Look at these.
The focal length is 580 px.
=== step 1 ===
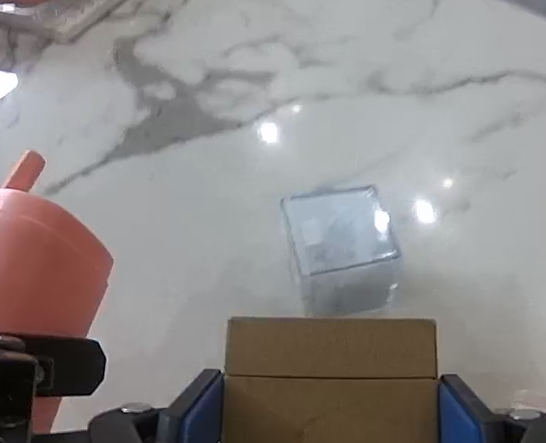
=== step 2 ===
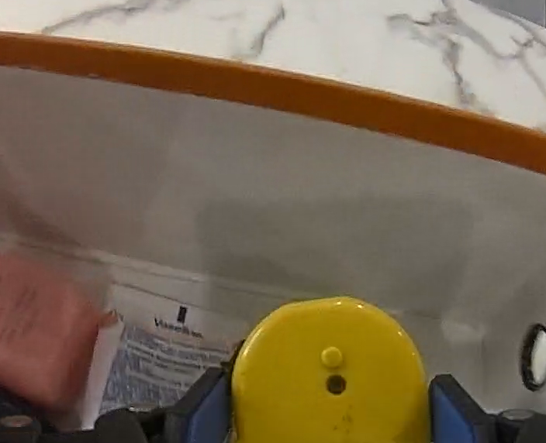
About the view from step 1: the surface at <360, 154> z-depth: 35.1 centimeters
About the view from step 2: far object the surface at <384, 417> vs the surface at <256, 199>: the surface at <256, 199>
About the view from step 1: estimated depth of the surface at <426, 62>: 40.3 centimeters
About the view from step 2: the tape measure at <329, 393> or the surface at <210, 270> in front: the tape measure at <329, 393>
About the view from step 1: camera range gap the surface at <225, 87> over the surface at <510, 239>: 9.8 centimeters
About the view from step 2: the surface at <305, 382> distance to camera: 13.4 centimeters
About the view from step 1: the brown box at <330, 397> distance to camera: 13.0 centimeters
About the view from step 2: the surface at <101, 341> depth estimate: 19.0 centimeters
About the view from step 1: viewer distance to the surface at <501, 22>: 43.5 centimeters
